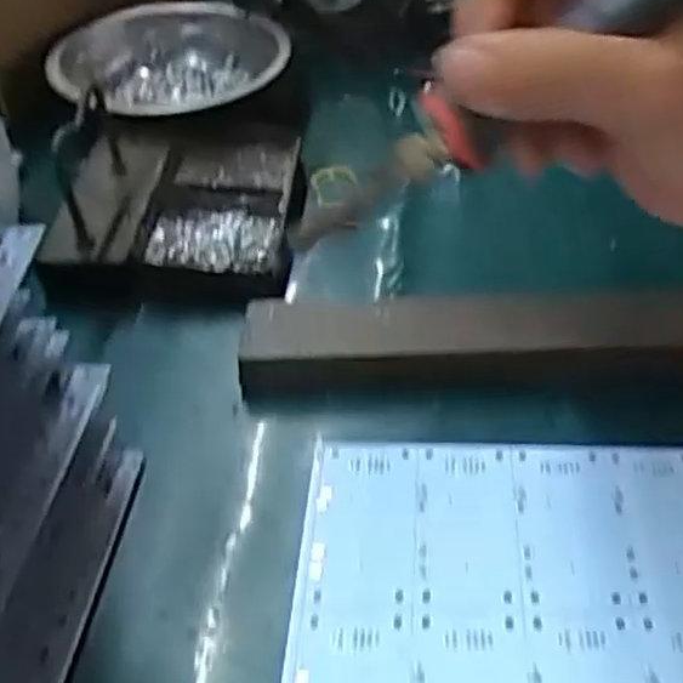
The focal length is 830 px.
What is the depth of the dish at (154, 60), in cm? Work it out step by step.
Edges: (45, 69), (292, 47)
Actual span ≈ 14.0 cm
Span in pixels = √((292 - 45)² + (69 - 47)²) = 248 px
Distance = focal length × actual span / span in pixels = 830 × 14.0 / 248 = 46.9 cm
